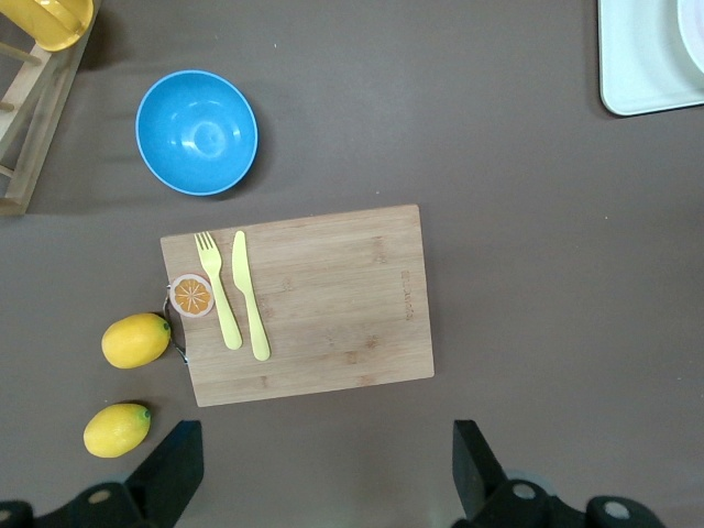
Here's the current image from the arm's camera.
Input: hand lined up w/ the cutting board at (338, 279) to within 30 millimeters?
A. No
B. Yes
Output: B.
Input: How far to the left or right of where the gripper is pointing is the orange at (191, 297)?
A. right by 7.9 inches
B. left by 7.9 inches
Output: B.
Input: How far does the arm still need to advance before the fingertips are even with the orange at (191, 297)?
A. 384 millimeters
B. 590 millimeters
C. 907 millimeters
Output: A.
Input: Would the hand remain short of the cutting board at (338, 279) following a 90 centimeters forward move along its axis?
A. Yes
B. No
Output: B.
